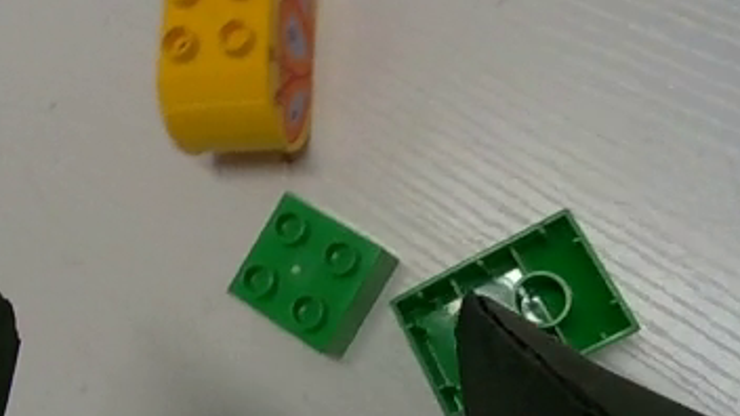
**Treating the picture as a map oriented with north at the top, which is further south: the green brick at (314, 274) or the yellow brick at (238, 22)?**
the green brick

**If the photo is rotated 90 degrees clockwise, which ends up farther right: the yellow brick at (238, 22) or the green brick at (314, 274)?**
the yellow brick

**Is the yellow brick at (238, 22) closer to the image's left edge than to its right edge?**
yes

